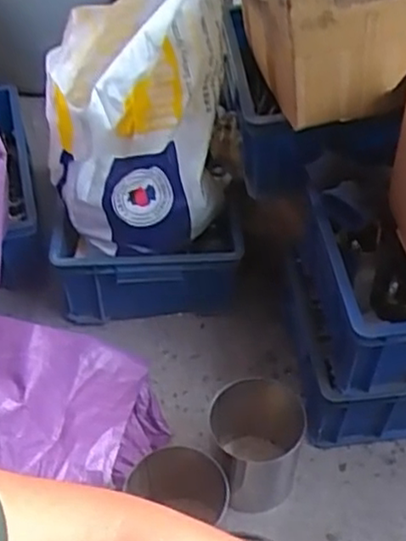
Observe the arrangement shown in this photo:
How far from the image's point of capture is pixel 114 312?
108.9 cm

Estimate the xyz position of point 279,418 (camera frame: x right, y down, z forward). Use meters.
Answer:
(0.108, 0.210, 0.927)

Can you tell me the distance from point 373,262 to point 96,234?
412 mm

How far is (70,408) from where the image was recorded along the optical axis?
886 mm

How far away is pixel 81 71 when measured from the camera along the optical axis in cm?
94.4

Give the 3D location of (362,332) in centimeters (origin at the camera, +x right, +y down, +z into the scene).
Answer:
(18.5, 7.2, 76.2)

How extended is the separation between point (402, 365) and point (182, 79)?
477mm

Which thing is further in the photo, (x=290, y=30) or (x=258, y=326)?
(x=258, y=326)

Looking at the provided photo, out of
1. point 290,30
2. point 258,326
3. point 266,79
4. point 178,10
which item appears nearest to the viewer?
point 290,30

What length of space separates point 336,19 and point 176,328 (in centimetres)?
55.6

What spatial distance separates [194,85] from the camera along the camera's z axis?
903 millimetres

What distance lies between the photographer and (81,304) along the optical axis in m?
1.11

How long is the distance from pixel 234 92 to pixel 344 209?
251 millimetres

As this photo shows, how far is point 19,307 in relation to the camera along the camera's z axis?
1.17 m

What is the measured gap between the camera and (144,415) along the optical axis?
0.98 metres

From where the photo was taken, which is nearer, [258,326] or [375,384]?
[375,384]

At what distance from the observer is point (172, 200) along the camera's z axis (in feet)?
3.21

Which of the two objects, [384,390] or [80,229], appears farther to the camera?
[80,229]

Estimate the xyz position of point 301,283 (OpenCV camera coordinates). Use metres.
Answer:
(0.151, 0.019, 1.009)

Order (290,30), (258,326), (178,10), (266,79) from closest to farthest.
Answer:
1. (290,30)
2. (178,10)
3. (266,79)
4. (258,326)

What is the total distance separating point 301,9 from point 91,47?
0.30 meters

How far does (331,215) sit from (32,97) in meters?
0.83

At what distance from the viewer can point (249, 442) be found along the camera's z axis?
3.205 feet
